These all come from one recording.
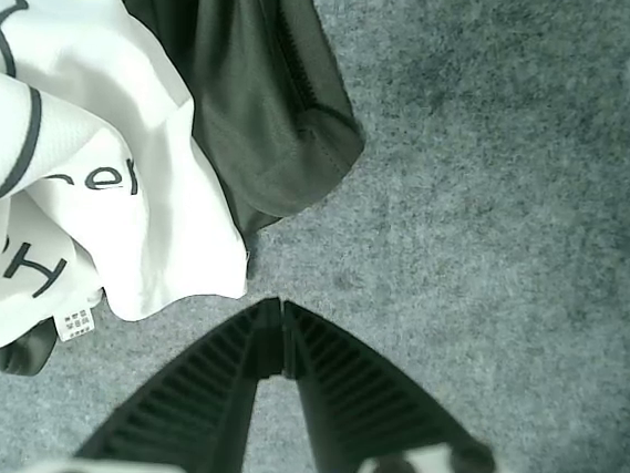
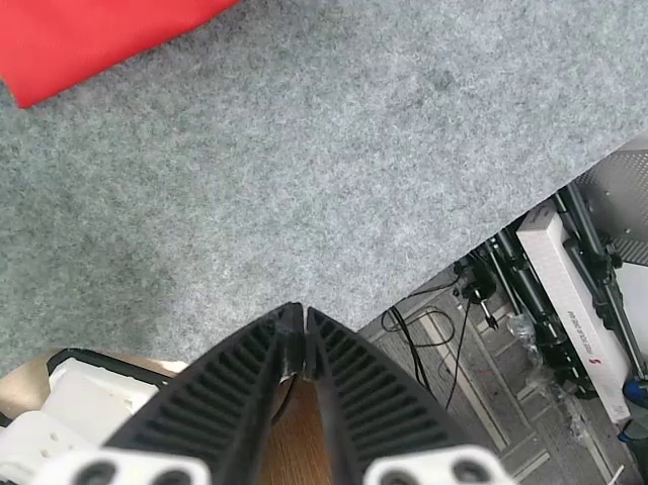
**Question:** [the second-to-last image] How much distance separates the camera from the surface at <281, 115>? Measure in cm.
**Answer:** 15.8 cm.

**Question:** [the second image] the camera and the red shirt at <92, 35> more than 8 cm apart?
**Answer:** Yep.

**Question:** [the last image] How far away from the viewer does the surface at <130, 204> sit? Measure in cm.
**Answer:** 23.9 cm.

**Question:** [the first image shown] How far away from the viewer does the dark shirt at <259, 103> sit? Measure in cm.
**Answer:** 15.8 cm.

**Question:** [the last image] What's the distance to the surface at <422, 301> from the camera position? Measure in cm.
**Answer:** 108.9 cm.

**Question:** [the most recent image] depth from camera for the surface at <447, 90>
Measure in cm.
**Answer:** 26.8 cm.

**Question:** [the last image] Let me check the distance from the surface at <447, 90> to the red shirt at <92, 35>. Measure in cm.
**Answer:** 18.6 cm.

